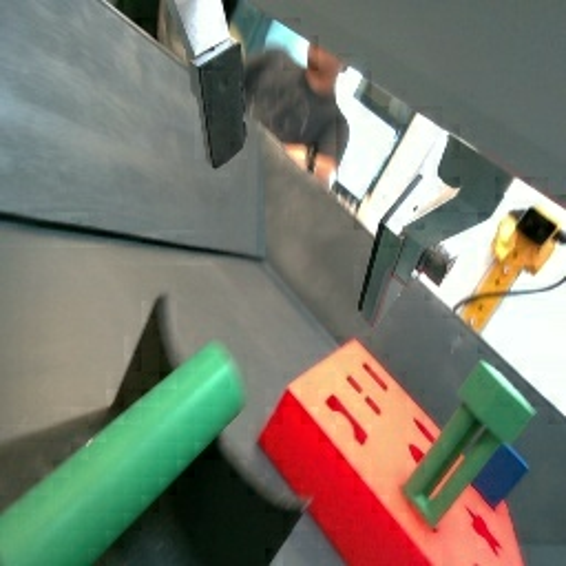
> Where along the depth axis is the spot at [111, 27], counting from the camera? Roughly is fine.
Around 0.40 m.
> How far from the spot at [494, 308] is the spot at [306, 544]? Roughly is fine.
About 0.45 m apart.
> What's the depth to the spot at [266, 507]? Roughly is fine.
I'd say 0.17 m.
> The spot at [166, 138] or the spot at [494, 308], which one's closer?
The spot at [166, 138].
